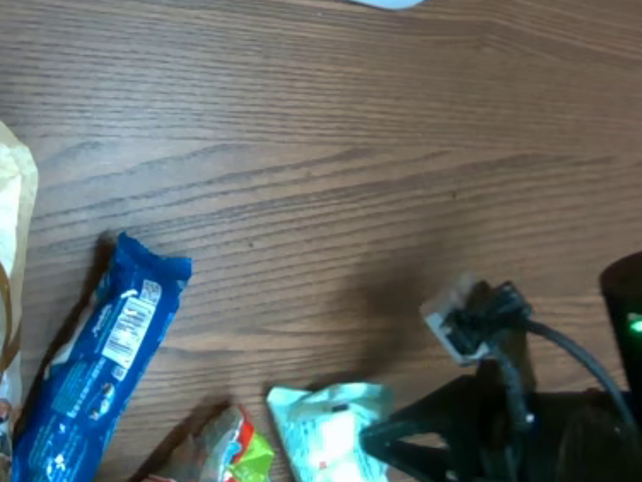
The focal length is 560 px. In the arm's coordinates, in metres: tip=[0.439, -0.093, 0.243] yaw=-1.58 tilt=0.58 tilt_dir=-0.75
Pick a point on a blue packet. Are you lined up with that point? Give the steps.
Blue packet: at (93, 375)
Where the gripper would land: (85, 280)
Error right in the image ≈ -0.001 m
Error up in the image ≈ -0.047 m
Image right, in the arm's axes = (cos(yaw), sin(yaw)) = (cos(-1.58), sin(-1.58)) = (-0.009, -1.000)
Image up, in the arm's axes = (-sin(yaw), cos(yaw)) = (1.000, -0.009)
Move = error right · image right + error up · image up = -0.001 · (-0.009, -1.000) + (-0.047) · (1.000, -0.009) = (-0.047, 0.001) m
Goal = tip + move = (0.439, -0.093) + (-0.047, 0.001) = (0.392, -0.092) m
Length of the move = √((-0.047)² + 0.001²) = 0.047 m
Lined up (within 0.02 m)? 0.047 ≥ 0.02, so no
